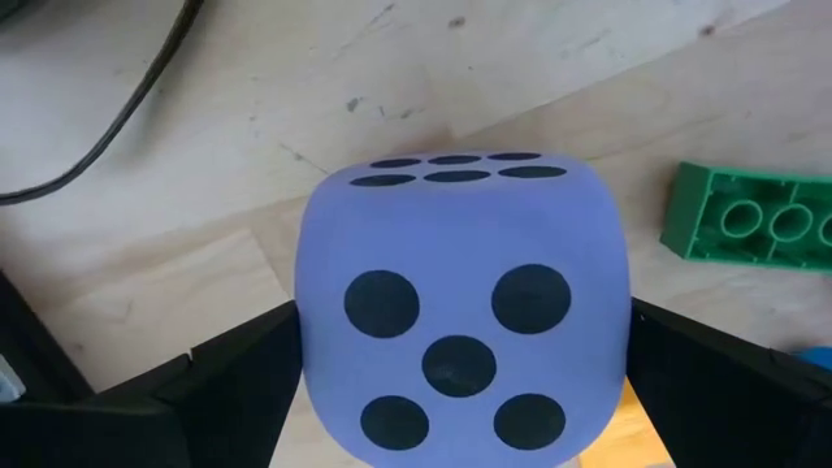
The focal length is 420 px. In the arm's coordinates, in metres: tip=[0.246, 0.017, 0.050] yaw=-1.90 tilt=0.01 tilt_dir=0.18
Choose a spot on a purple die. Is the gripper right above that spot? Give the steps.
Purple die: pixel (463, 287)
Where the gripper would land: (458, 311)
Gap right in the picture ≈ -0.001 m
Gap up in the picture ≈ 0.016 m
Picture right, in the arm's axes = (cos(yaw), sin(yaw)) = (cos(-1.90), sin(-1.90)) = (-0.323, -0.946)
Picture up, in the arm's axes = (-sin(yaw), cos(yaw)) = (0.946, -0.323)
Move = gap right × picture right + gap up × picture up = -0.001 × (-0.323, -0.946) + 0.016 × (0.946, -0.323) = (0.015, -0.004) m
New position = tip + move = (0.246, 0.017) + (0.015, -0.004) = (0.261, 0.013) m
Length of the move = √(0.015² + (-0.004)²) = 0.016 m
Lined up (within 0.02 m)? 0.016 < 0.02, so yes
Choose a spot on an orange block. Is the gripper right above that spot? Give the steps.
Orange block: pixel (628, 447)
Where the gripper would land: (458, 311)
Gap right in the picture ≈ 0.066 m
Gap up in the picture ≈ -0.069 m
Picture right, in the arm's axes = (cos(yaw), sin(yaw)) = (cos(-1.90), sin(-1.90)) = (-0.323, -0.946)
Picture up, in the arm's axes = (-sin(yaw), cos(yaw)) = (0.946, -0.323)
Move = gap right × picture right + gap up × picture up = 0.066 × (-0.323, -0.946) + (-0.069) × (0.946, -0.323) = (-0.087, -0.040) m
New position = tip + move = (0.246, 0.017) + (-0.087, -0.040) = (0.159, -0.023) m
Length of the move = √((-0.087)² + (-0.040)²) = 0.096 m
Lined up (within 0.02 m)? 0.096 ≥ 0.02, so no
